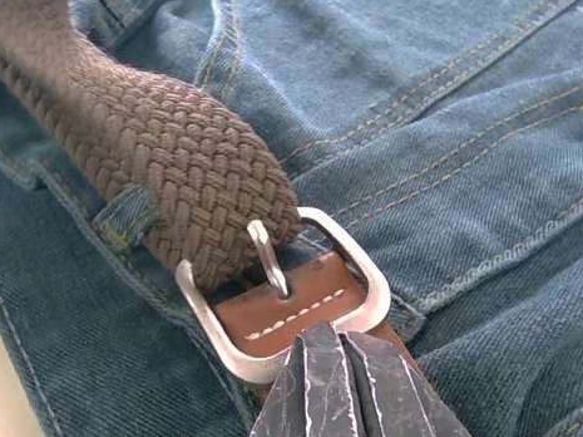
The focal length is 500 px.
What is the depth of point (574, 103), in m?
0.166
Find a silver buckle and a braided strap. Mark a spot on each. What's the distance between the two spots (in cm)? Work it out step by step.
Silver buckle: pixel (255, 371), depth ≈ 10.1 cm
Braided strap: pixel (133, 126), depth ≈ 11.8 cm
Offset across the image ≈ 6.4 cm
Depth offset = 11.8 − 10.1 = 1.7 cm
Straight-line distance = √(offset across the image² + depth offset²) = √(6.4² + 1.7²) = 6.6 cm
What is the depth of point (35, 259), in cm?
13.8
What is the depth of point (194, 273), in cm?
11.5
